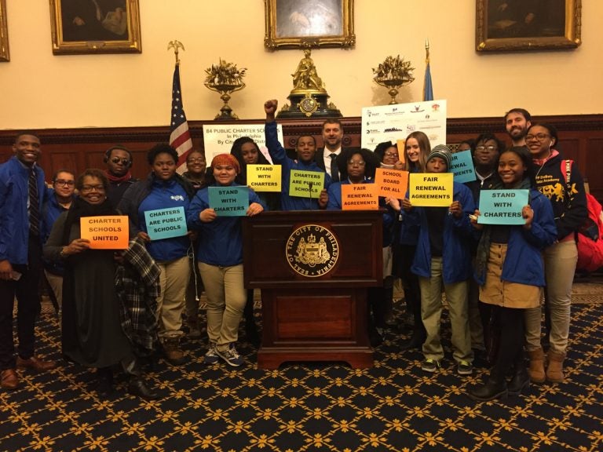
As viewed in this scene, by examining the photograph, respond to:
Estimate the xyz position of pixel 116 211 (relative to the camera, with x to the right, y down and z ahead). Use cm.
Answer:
(-117, -9, 289)

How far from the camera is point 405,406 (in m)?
2.75

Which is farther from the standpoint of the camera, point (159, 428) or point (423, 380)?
point (423, 380)

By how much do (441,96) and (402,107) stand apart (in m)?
1.69

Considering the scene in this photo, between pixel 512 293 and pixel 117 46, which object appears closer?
pixel 512 293

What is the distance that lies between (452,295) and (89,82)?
569cm

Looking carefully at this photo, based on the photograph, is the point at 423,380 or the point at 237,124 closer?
the point at 423,380

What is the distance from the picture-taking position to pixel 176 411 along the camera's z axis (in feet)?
9.05

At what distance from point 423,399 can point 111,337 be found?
6.50ft

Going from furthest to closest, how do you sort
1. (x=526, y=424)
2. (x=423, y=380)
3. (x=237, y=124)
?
(x=237, y=124) > (x=423, y=380) > (x=526, y=424)

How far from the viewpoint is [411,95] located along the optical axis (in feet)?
21.1

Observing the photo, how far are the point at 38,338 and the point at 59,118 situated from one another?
3601mm

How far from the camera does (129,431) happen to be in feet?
8.40

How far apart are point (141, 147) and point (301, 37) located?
2.66 m

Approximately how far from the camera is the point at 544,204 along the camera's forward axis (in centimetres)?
265

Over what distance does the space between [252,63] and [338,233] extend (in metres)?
4.01

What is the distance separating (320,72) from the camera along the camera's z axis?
6320mm

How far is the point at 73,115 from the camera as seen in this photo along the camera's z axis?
253 inches

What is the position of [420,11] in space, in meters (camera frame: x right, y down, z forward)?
(1.61, -2.91, 6.20)

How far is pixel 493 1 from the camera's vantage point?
20.1ft

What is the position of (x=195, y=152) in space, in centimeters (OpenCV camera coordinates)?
(-92, -63, 395)

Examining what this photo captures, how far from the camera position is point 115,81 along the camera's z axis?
6.36 m

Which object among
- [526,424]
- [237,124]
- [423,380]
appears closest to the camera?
[526,424]
